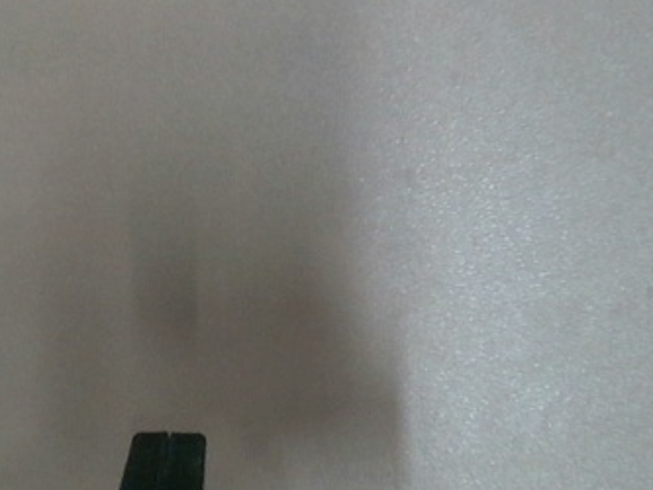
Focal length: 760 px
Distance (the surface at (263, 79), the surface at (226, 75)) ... 9 mm
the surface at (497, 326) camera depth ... 177 mm
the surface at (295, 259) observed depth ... 176 mm
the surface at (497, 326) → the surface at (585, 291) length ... 20 mm
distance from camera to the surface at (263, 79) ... 175 mm
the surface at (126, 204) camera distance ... 175 mm
